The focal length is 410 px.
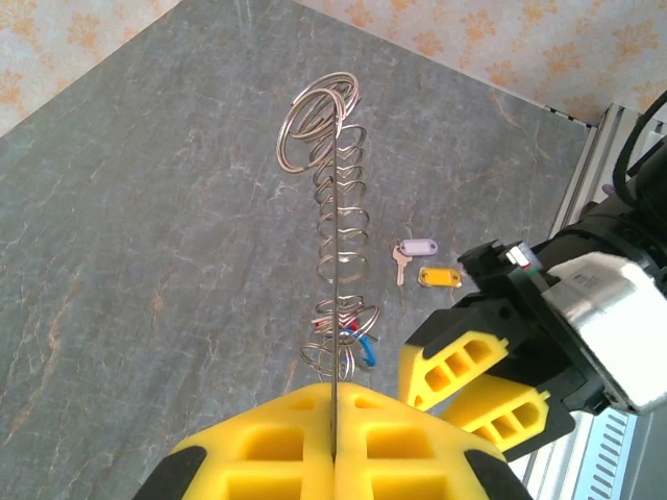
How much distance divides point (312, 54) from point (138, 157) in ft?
1.061

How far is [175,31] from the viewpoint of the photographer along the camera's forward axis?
677 mm

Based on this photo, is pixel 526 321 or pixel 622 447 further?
pixel 622 447

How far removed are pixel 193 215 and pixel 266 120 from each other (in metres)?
0.184

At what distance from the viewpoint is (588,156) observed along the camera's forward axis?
599 millimetres

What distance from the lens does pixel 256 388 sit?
1.407ft

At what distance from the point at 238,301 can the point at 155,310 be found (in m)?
0.092

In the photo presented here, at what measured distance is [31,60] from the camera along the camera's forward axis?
562 millimetres

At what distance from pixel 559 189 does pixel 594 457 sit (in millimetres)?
340

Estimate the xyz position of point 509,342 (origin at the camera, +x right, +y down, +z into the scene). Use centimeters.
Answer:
(8.5, 4.3, 19.2)

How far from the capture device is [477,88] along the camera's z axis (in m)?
0.653

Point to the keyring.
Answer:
[418,247]

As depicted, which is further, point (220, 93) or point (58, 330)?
point (220, 93)

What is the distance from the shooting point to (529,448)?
0.190 metres

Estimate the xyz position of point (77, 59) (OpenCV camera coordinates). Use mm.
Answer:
(-381, -290, 616)

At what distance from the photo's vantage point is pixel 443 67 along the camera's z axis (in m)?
0.671

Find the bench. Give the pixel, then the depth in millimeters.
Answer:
(156,208), 520 millimeters

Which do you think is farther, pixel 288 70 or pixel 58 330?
pixel 288 70

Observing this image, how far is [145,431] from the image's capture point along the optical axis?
40.4cm
